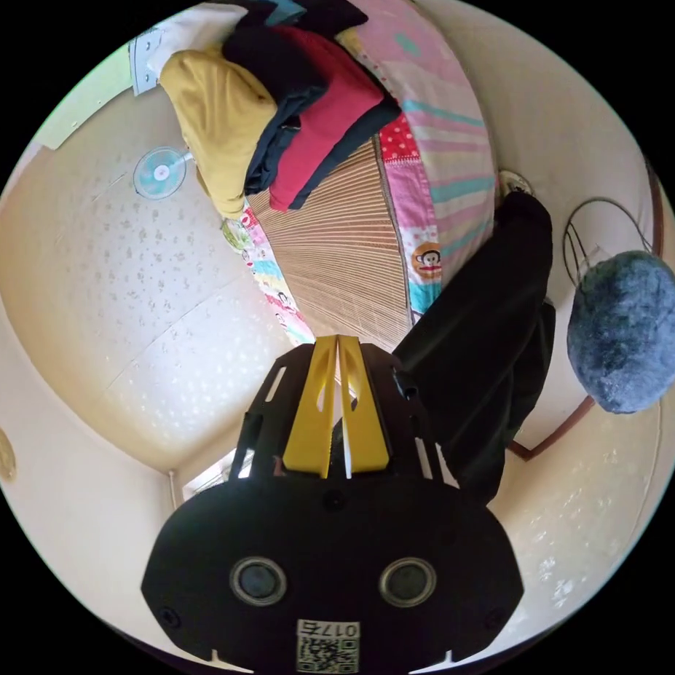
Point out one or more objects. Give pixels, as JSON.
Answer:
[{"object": "bamboo mat", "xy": [340, 249]}, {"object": "black pants", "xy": [493, 336]}, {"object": "quilt", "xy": [442, 132]}]

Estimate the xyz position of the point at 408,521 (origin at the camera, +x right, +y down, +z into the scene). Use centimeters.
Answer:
(1.9, 4.7, 3.7)

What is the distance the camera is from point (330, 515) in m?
0.040

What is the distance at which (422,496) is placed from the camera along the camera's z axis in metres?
0.043

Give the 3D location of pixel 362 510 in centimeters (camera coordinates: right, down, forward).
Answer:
(0.7, 4.4, 4.1)

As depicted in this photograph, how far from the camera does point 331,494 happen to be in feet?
0.149

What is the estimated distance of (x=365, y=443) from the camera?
64mm

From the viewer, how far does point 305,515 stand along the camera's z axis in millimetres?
39

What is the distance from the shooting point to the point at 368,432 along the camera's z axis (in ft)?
0.222

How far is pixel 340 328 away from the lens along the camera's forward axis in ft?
2.146

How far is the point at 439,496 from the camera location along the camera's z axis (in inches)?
1.68
